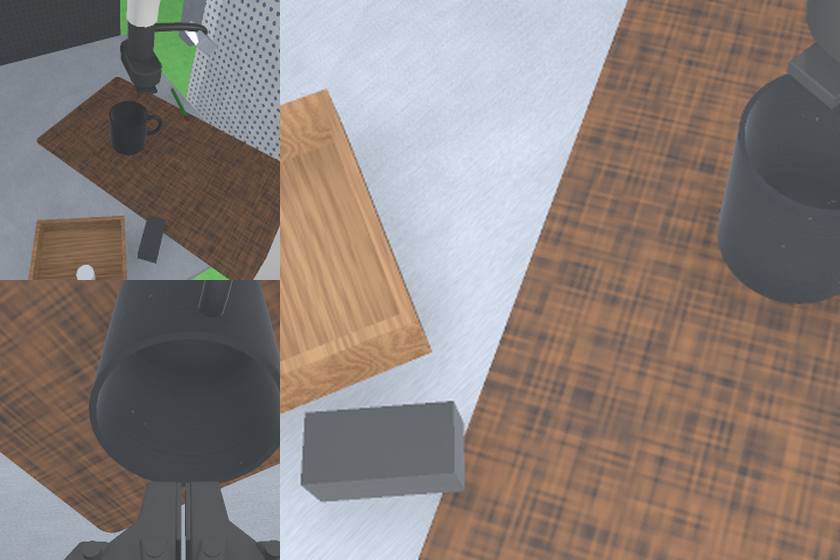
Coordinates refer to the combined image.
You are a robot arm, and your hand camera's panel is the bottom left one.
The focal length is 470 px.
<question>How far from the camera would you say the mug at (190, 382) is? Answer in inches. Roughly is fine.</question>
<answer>Its depth is about 11 in.</answer>
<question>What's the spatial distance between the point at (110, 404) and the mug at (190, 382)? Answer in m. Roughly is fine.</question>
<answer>~0.07 m</answer>
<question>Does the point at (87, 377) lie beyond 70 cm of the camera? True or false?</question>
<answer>False.</answer>
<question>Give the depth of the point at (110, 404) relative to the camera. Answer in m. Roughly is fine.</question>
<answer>About 0.22 m from the camera.</answer>
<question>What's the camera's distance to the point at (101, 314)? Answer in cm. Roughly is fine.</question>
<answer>The depth is 27 cm.</answer>
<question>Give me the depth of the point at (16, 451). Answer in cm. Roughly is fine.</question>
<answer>35 cm, roughly.</answer>
